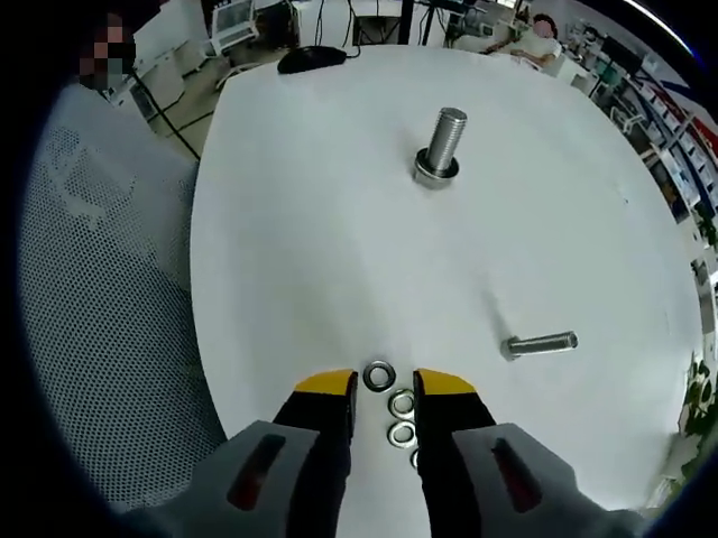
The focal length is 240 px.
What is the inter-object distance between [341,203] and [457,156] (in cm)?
12.3

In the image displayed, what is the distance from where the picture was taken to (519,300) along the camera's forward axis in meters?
0.156

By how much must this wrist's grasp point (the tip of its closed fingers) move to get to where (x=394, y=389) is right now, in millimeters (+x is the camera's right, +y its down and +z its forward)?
(-2, 20, 4)

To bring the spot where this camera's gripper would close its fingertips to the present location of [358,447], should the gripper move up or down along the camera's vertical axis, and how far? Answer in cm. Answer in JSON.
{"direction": "down", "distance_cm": 5.8}

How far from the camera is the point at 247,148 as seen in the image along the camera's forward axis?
19.6 cm

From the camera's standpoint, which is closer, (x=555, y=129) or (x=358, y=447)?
(x=358, y=447)

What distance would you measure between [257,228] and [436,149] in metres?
0.147

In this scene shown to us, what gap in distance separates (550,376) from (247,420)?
0.735 feet

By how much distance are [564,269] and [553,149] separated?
197 mm

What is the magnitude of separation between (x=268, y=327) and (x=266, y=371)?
0.096 feet

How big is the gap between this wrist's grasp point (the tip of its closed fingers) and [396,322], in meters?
0.027

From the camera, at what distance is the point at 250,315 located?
141 millimetres

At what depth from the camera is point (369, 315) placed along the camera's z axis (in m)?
0.147

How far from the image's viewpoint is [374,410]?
126 mm

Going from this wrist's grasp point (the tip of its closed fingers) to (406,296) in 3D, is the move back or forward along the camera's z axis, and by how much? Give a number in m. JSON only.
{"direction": "forward", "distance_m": 0.025}

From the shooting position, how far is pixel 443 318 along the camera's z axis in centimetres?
14.9

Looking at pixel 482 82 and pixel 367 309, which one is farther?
pixel 482 82

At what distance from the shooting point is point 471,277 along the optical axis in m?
0.160

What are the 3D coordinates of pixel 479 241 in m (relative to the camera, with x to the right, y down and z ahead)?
(0.078, -0.019, 0.171)

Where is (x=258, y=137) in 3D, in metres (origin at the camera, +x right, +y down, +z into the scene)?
(-0.129, -0.138, 0.202)

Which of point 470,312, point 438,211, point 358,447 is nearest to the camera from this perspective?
point 358,447

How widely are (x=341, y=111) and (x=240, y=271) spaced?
199 mm

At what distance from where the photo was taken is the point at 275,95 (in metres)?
0.237

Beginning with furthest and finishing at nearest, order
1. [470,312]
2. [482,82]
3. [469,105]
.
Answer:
[482,82] → [469,105] → [470,312]

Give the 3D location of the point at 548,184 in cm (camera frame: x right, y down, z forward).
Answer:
(19.1, -9.3, 20.6)

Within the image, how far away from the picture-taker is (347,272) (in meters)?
0.156

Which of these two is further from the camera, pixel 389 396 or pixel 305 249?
pixel 305 249
